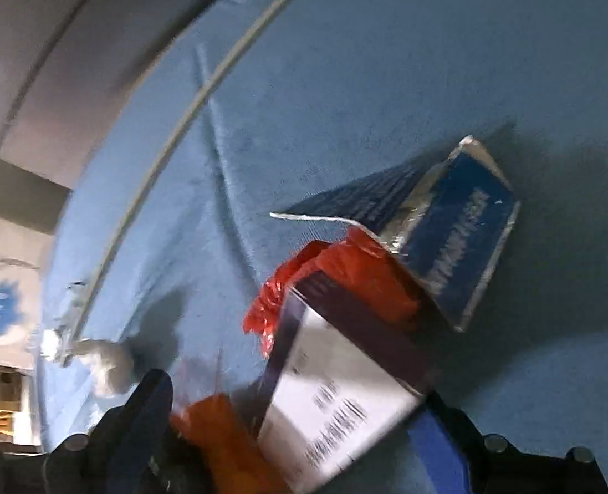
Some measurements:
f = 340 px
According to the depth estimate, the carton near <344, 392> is 9.2 centimeters from the camera.
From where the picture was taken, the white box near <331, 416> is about 9.8 centimeters away.
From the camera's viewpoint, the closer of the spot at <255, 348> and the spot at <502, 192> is the spot at <502, 192>.
